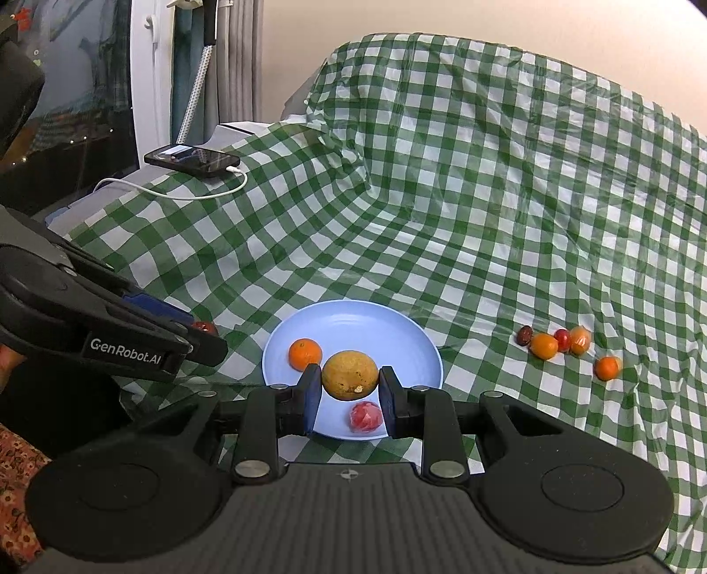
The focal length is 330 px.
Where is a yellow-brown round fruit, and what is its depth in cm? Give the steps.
Location: (349, 375)
Opposite edges: (349, 350), (349, 400)
Apparent size = 400 − 350 = 50 px
Physical size ≈ 2.2 cm
Distance from the camera = focal length × physical size ÷ apparent size = 330 × 2.2 ÷ 50 = 14.5 cm
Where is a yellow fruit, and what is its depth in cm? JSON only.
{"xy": [543, 345], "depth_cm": 40.0}
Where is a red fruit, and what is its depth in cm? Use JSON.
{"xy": [563, 335], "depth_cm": 41.2}
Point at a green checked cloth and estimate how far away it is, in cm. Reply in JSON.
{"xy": [482, 190], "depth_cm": 62.4}
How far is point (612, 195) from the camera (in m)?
0.509
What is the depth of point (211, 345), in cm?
18.0
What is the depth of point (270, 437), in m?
0.069
